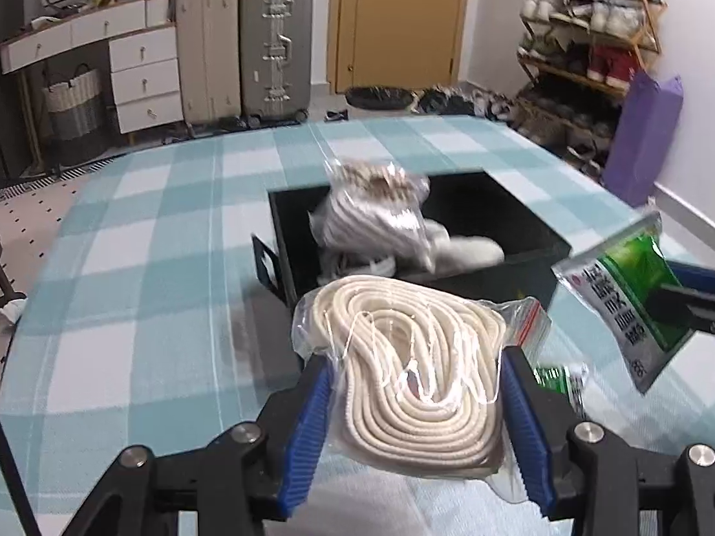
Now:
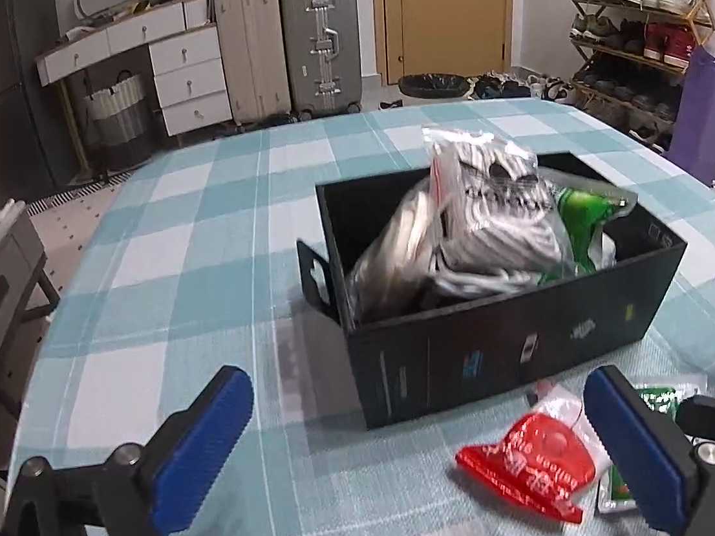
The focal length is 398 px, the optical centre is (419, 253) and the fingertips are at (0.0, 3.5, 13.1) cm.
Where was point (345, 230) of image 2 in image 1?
[289, 229]
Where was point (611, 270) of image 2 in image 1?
[494, 265]
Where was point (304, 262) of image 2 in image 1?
[258, 254]
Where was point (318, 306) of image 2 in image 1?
[269, 289]
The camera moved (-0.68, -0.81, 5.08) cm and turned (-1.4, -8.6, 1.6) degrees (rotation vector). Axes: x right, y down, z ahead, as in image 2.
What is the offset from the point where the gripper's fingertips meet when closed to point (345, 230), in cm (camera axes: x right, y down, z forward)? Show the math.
Same point in image 1: (289, 229)
Lens distortion: small
With the camera's turn undone = (289, 229) rotated by (1.4, 8.6, -1.6) degrees = (352, 223)
Disparity in x = 352 - 345 = 7 px, too small to triangulate
Depth by eye: about 23.9 cm
Right of the camera = (x - centre x) * depth / focal length = (345 - 419) * 23.9 / 398 = -4.4 cm
Down from the camera = (y - centre y) * depth / focal length = (230 - 253) * 23.9 / 398 = -1.4 cm
From the fingertips = (right, down, depth) - fingertips = (-4.4, -1.4, 23.9) - (0.0, 3.5, 13.1) = (-4.4, -4.9, 10.8) cm
Is that point where the fingertips would close? no
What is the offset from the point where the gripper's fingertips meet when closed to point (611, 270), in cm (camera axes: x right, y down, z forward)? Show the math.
Same point in image 1: (494, 265)
Lens distortion: too large to triangulate
Depth by eye: about 16.1 cm
Right of the camera: about 8.5 cm
Down from the camera: about 0.7 cm
From the fingertips = (right, down, depth) - fingertips = (8.5, 0.7, 16.1) - (0.0, 3.5, 13.1) = (8.5, -2.8, 3.0) cm
Is that point where the fingertips would close? no
